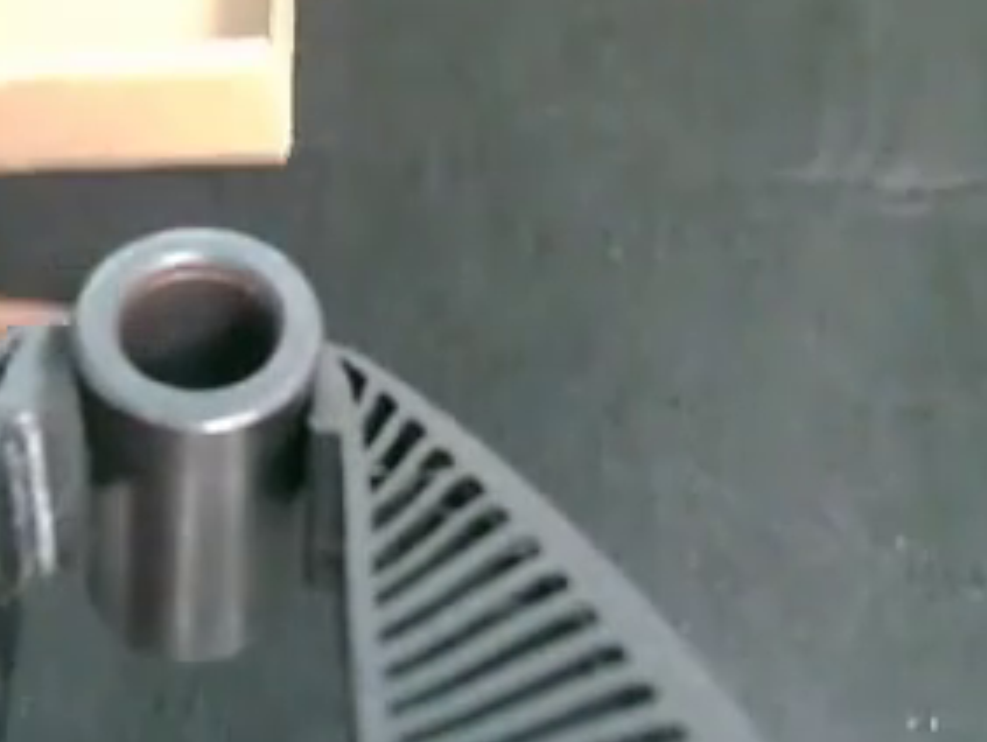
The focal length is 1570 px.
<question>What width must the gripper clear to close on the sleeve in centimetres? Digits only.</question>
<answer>1.7</answer>
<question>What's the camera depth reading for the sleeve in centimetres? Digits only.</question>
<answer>12.3</answer>
